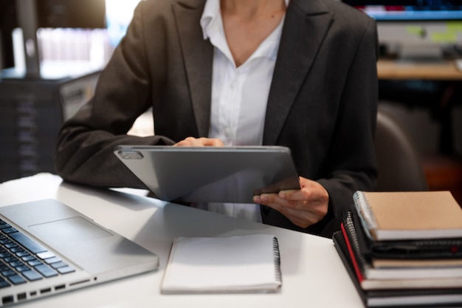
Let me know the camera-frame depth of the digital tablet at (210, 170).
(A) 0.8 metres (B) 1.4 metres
B
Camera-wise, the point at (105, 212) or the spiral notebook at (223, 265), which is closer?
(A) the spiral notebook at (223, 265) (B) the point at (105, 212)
A
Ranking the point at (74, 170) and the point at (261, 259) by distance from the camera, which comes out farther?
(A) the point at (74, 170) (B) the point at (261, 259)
A
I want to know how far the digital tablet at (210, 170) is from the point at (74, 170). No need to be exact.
0.4 metres.
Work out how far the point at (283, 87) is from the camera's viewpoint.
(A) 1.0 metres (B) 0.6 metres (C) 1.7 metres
C
